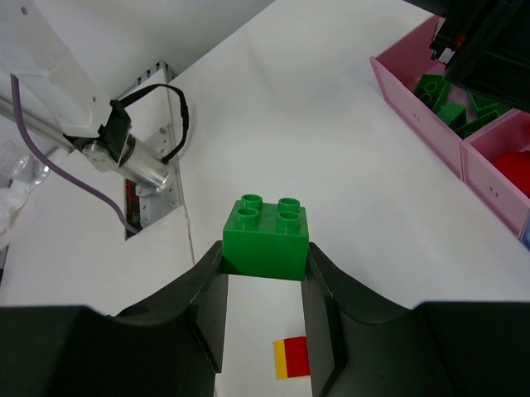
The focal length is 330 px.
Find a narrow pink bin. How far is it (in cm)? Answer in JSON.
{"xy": [505, 136], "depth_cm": 28.2}
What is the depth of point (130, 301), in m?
0.48
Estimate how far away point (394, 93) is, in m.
0.36
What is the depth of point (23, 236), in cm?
74.4
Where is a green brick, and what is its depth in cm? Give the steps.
Location: (266, 236)
Endpoints: (223, 232), (308, 241)
Apparent size = √((308 − 223)² + (241 − 232)²) = 85 px
True size ≈ 3.3 cm
Depth = focal length × true size / apparent size = 330 × 3.3 / 85 = 12.8 cm
